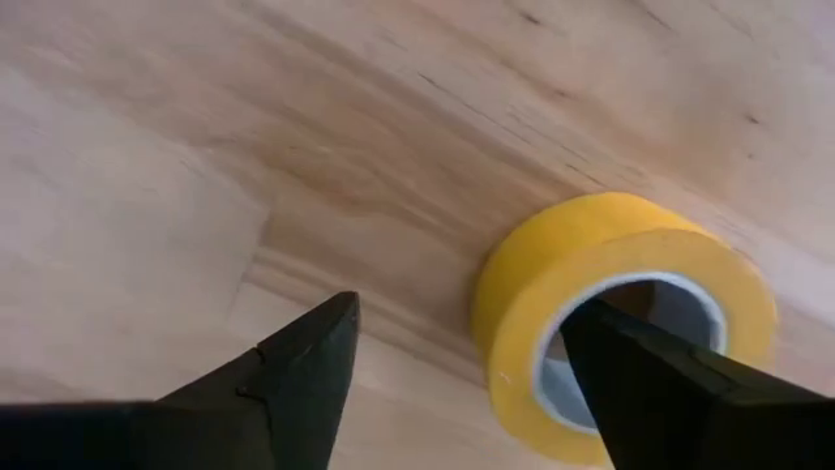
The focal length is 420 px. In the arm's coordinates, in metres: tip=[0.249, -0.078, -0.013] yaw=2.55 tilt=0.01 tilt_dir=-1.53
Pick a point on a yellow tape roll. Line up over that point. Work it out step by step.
Yellow tape roll: pixel (535, 283)
Spot straight below the gripper: (468, 307)
Gap right in the image: about 0.011 m
Gap up in the image: about 0.018 m
Image right, in the arm's axes = (cos(yaw), sin(yaw)) = (cos(2.55), sin(2.55)) = (-0.830, 0.558)
Image up, in the arm's axes = (-sin(yaw), cos(yaw)) = (-0.558, -0.830)
Move = gap right * image right + gap up * image up = 0.011 * (-0.830, 0.558) + 0.018 * (-0.558, -0.830) = (-0.019, -0.009) m
New position = tip + move = (0.249, -0.078) + (-0.019, -0.009) = (0.230, -0.087) m
Length of the move = sqrt((-0.019)^2 + (-0.009)^2) = 0.021 m
Already lined up (within 0.02 m)? 0.021 >= 0.02, so no
